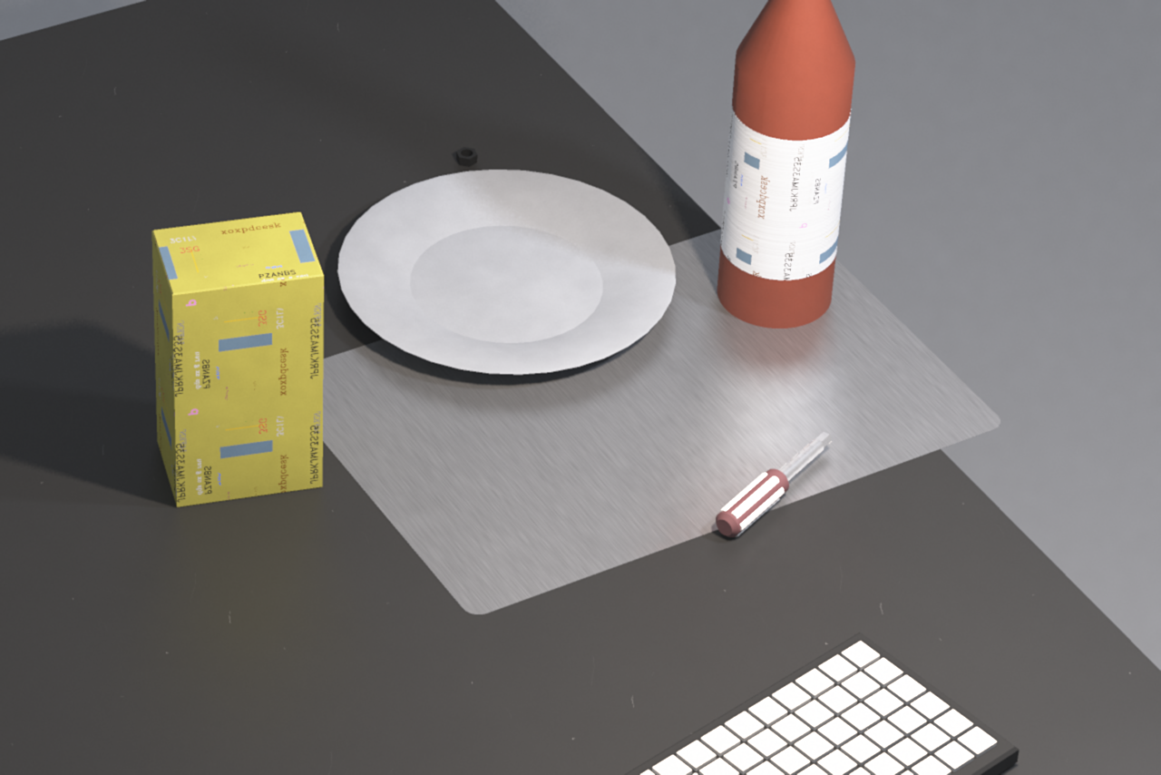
1. Estimate the camera's range to pixel <626, 15>.
[a] 9.0 ft [b] 13.6 ft
[b]
2. Report the depth value at the screwdriver at <765, 491>.
[a] 14.9 ft [b] 8.5 ft
[b]
3. Say which is more distant from the camera: the box at <239, 358> or pixel <1006, 132>.
[a] the box at <239, 358> [b] pixel <1006, 132>
[b]
